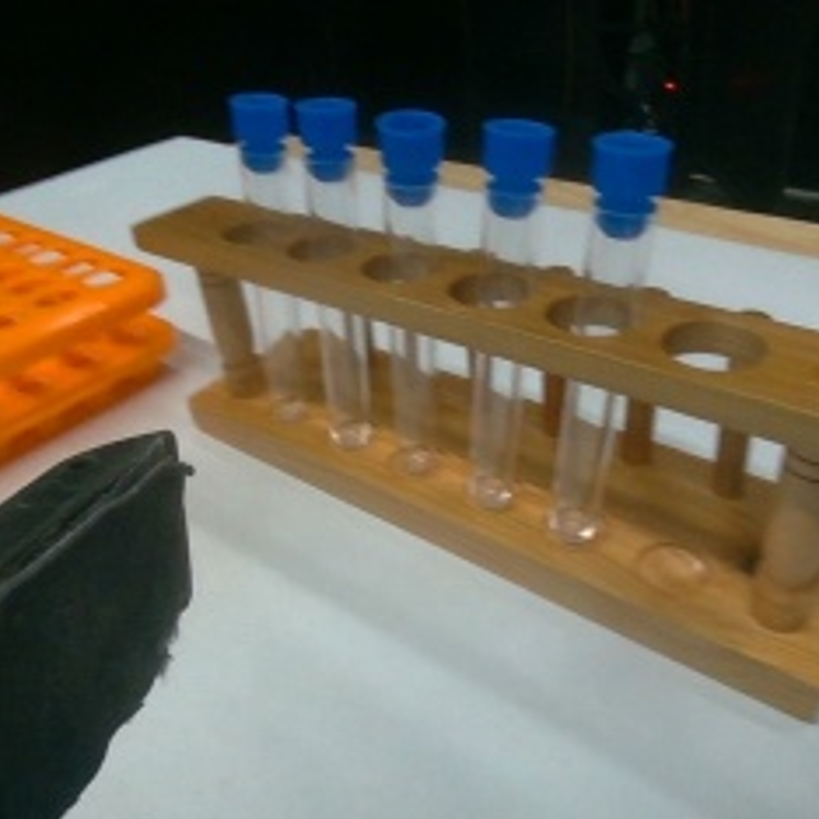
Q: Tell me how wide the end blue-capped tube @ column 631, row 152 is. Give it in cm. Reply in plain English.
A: The end blue-capped tube @ column 631, row 152: about 1.5 centimetres.
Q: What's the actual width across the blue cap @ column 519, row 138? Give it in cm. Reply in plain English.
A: 1.4 centimetres
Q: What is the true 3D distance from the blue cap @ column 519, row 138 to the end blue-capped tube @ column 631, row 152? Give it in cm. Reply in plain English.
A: Roughly 2.8 centimetres in a straight line.
